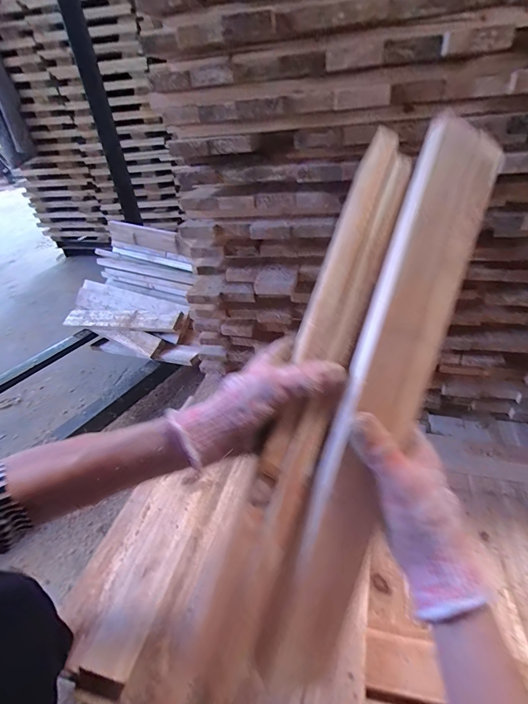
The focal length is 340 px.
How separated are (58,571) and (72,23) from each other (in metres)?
1.17

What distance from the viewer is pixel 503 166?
0.40m

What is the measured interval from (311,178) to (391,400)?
346 mm

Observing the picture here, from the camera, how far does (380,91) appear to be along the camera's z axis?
1.322 ft

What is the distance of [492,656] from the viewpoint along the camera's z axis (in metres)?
0.20

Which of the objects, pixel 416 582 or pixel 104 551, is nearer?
pixel 416 582

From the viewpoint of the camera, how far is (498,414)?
0.65 meters

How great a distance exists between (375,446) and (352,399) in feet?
0.13

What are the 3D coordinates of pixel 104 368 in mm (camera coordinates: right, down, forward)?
(-584, 62, 1250)

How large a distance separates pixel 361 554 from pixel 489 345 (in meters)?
0.44

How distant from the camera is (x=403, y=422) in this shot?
0.915ft

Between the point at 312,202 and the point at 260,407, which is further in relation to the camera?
the point at 312,202

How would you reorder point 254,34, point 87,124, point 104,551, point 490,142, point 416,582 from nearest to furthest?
point 416,582 < point 490,142 < point 254,34 < point 104,551 < point 87,124

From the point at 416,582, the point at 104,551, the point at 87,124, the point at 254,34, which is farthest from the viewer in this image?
the point at 87,124

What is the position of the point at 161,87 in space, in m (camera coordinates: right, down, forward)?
(-0.143, -0.368, 0.489)

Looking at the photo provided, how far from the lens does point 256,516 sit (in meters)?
0.28

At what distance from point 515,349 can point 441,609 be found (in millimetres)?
469

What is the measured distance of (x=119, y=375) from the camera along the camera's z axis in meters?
1.26

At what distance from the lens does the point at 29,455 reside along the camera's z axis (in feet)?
0.98

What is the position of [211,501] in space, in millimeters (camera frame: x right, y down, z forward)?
(-80, 231, 517)

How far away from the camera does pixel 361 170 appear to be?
0.35m

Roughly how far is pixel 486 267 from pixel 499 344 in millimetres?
132

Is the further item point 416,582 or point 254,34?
point 254,34
